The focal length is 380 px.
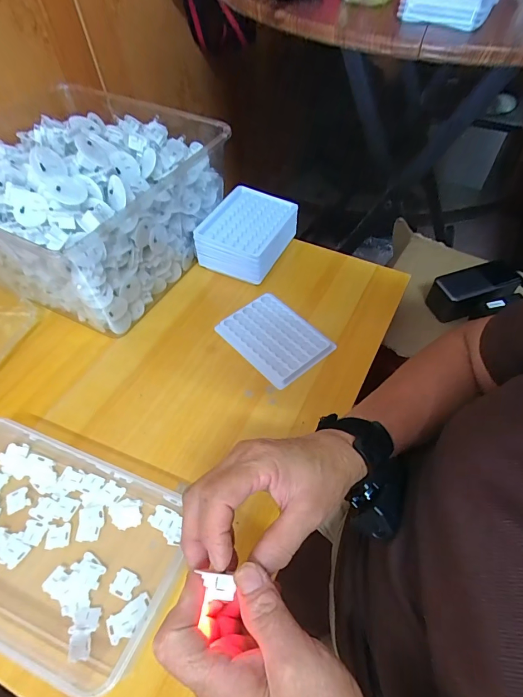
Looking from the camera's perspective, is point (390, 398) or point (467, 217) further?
point (467, 217)

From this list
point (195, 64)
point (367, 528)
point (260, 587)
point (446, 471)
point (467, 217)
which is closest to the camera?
point (260, 587)

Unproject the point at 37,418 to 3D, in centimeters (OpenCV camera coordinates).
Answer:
(-24.4, 8.1, 42.2)

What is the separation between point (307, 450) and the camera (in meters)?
0.250

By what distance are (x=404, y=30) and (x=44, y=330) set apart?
1.839 feet

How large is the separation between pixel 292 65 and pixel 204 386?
2.234 ft

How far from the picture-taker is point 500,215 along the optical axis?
1.569 metres

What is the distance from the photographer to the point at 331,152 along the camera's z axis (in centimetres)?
116.4

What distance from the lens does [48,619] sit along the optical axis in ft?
0.974

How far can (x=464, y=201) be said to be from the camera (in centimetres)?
146.5

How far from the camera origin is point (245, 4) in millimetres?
530

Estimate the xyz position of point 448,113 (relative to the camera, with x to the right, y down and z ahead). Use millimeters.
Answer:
(500, -612, 1056)

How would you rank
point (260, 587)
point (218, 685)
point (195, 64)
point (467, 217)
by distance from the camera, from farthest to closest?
1. point (467, 217)
2. point (195, 64)
3. point (260, 587)
4. point (218, 685)

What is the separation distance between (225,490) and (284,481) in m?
0.040

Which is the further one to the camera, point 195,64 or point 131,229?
point 195,64

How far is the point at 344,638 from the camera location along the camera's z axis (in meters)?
0.311

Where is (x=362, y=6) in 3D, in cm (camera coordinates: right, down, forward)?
(12.9, -41.6, 51.8)

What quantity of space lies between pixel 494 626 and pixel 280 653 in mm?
112

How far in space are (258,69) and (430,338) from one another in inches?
26.12

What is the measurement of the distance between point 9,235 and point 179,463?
26.8 cm

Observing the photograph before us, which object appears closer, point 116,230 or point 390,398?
point 390,398

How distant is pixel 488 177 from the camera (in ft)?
4.652

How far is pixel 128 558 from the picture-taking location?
0.323 meters
